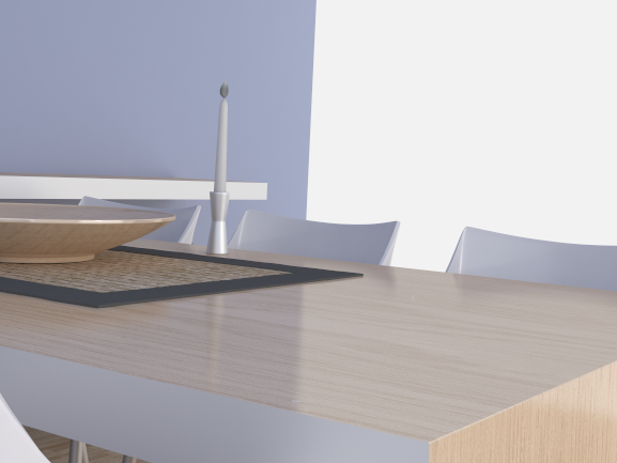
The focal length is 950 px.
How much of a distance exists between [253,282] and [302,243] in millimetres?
856

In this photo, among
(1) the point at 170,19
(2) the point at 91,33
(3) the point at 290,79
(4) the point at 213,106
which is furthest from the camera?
(3) the point at 290,79

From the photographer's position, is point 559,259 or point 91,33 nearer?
point 559,259

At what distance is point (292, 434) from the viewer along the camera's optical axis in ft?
2.28

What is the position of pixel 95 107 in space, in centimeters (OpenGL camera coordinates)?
(-76, 44, -340)

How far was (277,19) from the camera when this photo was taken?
4.19 meters

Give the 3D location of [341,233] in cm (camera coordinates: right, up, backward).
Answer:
(8, 0, -222)

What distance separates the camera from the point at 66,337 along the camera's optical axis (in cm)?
95

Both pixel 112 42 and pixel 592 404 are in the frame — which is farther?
pixel 112 42

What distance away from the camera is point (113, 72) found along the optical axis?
3.45 meters

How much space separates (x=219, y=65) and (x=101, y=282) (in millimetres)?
2653

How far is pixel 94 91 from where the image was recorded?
3386 mm

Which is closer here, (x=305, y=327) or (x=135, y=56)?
(x=305, y=327)

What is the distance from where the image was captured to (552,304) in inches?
53.4

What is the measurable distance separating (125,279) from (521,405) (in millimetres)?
795

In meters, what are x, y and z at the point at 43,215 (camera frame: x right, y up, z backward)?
(-0.51, 0.03, -1.86)

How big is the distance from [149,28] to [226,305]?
2.56m

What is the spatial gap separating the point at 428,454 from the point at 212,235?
1307 millimetres

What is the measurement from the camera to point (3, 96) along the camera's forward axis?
3086 mm

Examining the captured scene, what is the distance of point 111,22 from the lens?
11.2 feet

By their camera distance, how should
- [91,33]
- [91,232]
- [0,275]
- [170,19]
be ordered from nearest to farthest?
[0,275], [91,232], [91,33], [170,19]

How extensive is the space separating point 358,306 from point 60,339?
44cm

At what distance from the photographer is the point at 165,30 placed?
364cm
